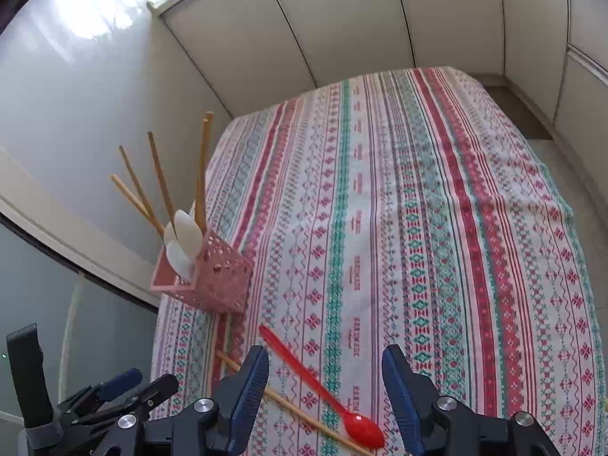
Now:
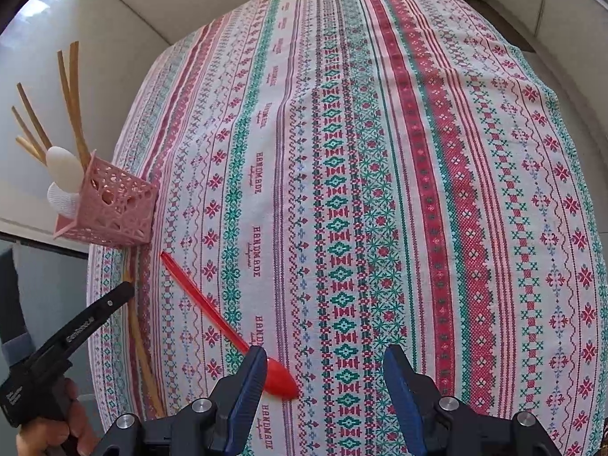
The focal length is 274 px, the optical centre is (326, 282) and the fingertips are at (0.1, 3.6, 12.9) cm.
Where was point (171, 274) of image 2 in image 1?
[269, 345]
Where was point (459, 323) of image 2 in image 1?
[500, 389]
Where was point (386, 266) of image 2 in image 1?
[453, 352]
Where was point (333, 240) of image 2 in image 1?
[418, 333]
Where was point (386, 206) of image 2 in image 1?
[454, 310]
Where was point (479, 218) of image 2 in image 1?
[515, 317]
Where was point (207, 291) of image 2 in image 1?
[309, 363]
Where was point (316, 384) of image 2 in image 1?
[399, 436]
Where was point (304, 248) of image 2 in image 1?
[396, 337]
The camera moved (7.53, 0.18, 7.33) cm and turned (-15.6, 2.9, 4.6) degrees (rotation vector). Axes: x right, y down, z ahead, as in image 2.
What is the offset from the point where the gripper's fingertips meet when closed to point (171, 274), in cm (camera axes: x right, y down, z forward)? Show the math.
Same point in image 1: (269, 345)
Lens distortion: too large to triangulate
Depth by eye ≈ 24.1 cm
Right of the camera ≈ -15.5 cm
Down from the camera ≈ -0.8 cm
From the fingertips = (right, down, depth) - fingertips = (-15.5, -0.8, 24.1) - (0.1, 3.6, 12.9) = (-15.6, -4.4, 11.2) cm
Would the fingertips close on that exact spot? no
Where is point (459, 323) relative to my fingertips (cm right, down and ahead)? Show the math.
Same point in image 1: (500, 389)
Lens distortion: too large to triangulate
Depth by eye ≈ 16.9 cm
Right of the camera ≈ 9.0 cm
Down from the camera ≈ 2.8 cm
From the fingertips = (right, down, depth) - fingertips = (9.0, 2.8, 16.9) - (0.1, 3.6, 12.9) = (8.9, -0.8, 4.0) cm
Would the fingertips close on that exact spot? no
